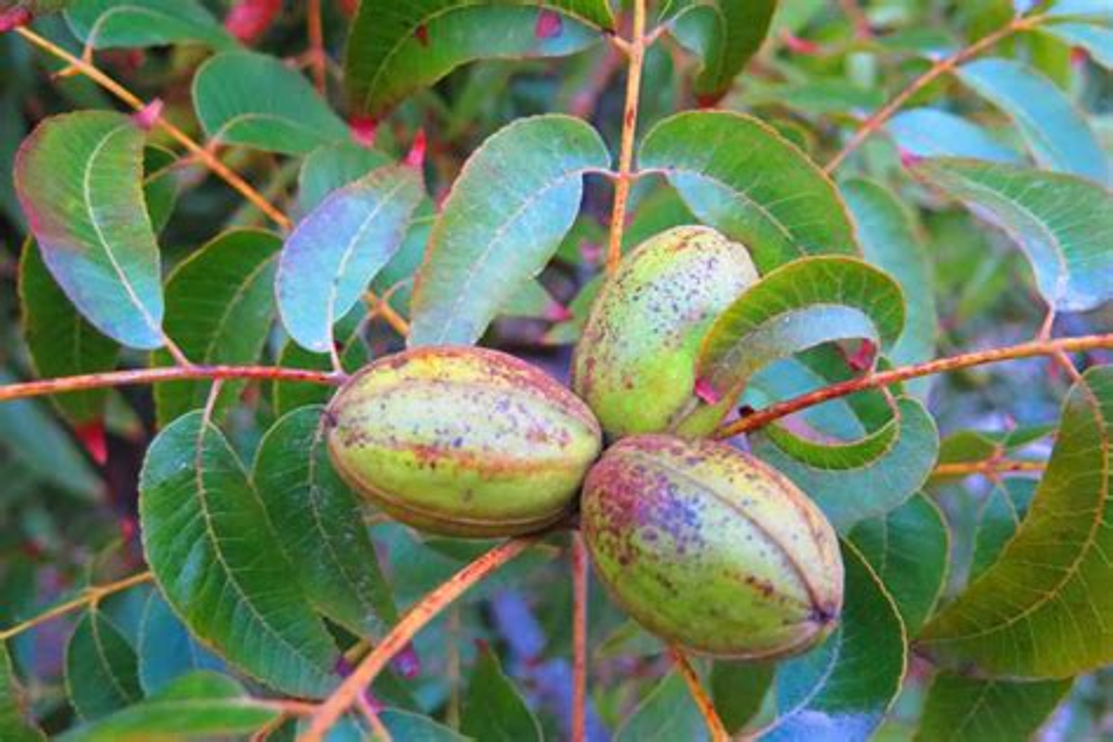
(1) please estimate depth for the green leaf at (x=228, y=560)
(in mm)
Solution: 356 millimetres
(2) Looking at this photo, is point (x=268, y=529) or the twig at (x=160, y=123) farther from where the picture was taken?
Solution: The twig at (x=160, y=123)
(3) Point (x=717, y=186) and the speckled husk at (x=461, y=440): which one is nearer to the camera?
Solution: The speckled husk at (x=461, y=440)
